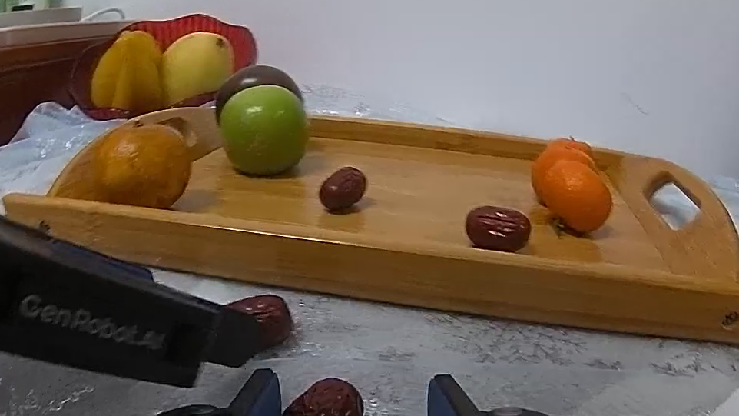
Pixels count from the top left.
(1) If a line-scan sensor read this frame column by column starting from the left edge, which would it capture first, the small orange @ (578, 197) or the green apple?
Options: the green apple | the small orange
Solution: the green apple
(2) If this photo were flipped upside down, would the green apple appear above the small orange @ (578, 197)?
Options: yes | no
Solution: no
(3) If your eyes travel up the frame, which of the green apple or the small orange @ (578, 197) is the final one they meet?
Options: the small orange | the green apple
Solution: the green apple
(4) Going sideways from the left border of the picture to the small orange @ (578, 197), would the path cross the green apple's horizontal position?
Options: yes | no
Solution: yes
